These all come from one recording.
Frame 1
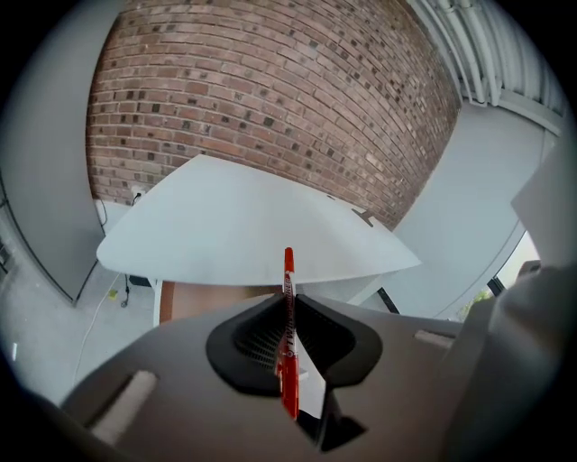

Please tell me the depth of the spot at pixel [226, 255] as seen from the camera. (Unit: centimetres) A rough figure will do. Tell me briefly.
Maybe 18 centimetres.

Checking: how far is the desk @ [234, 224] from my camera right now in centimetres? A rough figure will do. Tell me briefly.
Somewhere near 24 centimetres.

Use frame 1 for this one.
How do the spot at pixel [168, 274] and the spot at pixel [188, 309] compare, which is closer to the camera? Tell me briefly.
the spot at pixel [168, 274]

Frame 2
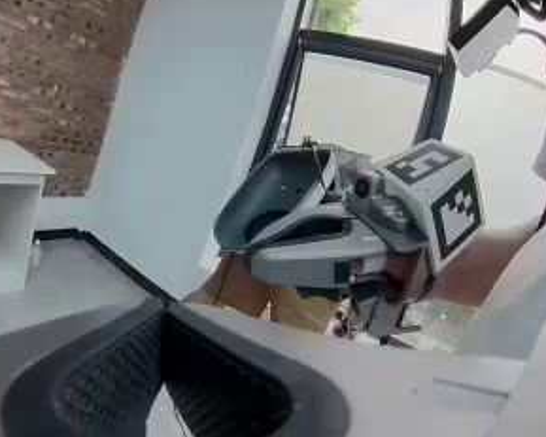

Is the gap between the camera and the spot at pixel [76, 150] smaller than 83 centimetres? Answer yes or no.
No.

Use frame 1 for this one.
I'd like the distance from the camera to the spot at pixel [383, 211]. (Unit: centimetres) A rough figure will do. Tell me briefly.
Its depth is about 116 centimetres.

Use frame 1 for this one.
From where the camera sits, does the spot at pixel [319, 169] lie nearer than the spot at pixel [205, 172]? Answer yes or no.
No.

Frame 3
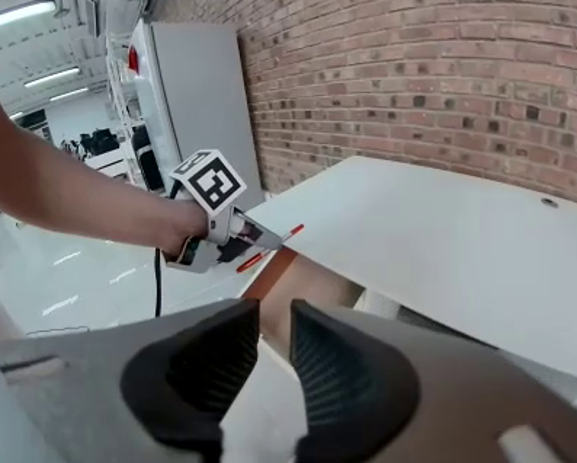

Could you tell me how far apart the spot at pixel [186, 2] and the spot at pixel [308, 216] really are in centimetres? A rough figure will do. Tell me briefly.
roughly 223 centimetres

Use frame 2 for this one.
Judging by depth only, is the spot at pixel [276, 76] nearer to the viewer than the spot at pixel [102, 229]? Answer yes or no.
Yes.

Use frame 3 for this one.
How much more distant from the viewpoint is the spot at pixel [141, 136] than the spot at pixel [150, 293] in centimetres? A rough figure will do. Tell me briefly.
About 41 centimetres further away.

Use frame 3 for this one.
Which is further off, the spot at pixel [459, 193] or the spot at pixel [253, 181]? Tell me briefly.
It would be the spot at pixel [253, 181].

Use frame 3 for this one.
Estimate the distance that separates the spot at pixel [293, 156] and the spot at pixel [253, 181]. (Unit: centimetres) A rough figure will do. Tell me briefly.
The distance is about 39 centimetres.

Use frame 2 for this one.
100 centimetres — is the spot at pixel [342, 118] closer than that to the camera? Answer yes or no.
No.

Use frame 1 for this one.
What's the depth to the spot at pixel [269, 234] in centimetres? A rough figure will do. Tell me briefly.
Its depth is about 26 centimetres.

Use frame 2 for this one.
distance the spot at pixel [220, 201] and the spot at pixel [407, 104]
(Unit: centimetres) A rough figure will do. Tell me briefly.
123 centimetres

